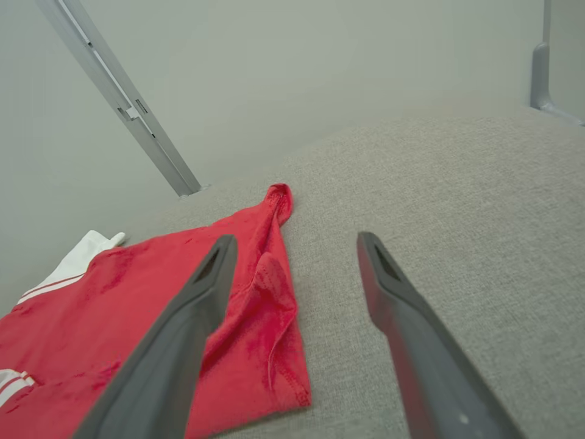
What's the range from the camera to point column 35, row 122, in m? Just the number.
0.695
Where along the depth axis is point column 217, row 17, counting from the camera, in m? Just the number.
0.627
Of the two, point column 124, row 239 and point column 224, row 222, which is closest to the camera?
point column 224, row 222
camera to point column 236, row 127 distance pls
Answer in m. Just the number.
0.763
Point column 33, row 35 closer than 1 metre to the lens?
yes
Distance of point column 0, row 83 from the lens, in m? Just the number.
0.638
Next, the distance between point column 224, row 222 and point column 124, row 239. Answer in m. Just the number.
0.196
